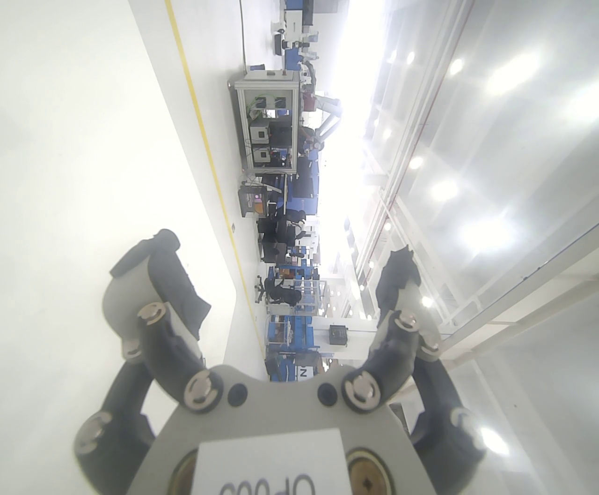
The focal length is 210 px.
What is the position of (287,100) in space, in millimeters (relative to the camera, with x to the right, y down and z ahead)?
(-8, -2010, 2888)

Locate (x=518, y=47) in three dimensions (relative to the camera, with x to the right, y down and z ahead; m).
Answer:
(4.445, -3.830, 4.029)

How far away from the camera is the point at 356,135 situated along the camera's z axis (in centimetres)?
712.3

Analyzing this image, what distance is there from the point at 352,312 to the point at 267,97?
23.962 feet

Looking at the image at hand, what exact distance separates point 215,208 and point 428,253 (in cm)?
633.0

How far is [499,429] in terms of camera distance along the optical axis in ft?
14.29

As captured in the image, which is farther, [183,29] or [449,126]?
[449,126]

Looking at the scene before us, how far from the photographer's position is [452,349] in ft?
17.64

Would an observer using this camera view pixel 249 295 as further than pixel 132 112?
Yes

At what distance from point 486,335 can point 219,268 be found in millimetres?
6807

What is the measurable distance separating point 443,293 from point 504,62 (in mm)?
5335

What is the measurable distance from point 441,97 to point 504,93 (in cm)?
173.3

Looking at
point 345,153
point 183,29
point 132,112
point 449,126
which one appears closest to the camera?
point 132,112

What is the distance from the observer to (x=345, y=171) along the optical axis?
725.4cm

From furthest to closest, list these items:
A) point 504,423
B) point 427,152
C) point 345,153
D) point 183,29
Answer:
point 345,153
point 427,152
point 504,423
point 183,29

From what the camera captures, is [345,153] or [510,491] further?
[345,153]

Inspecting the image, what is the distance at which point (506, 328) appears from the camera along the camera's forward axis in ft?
15.24

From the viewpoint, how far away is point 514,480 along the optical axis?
13.064 ft

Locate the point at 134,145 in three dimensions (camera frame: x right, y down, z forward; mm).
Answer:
(-251, -164, 341)

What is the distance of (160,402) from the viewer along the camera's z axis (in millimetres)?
401

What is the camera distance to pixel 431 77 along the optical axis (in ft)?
18.60

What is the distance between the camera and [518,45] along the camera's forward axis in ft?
13.22

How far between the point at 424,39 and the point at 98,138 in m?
8.87
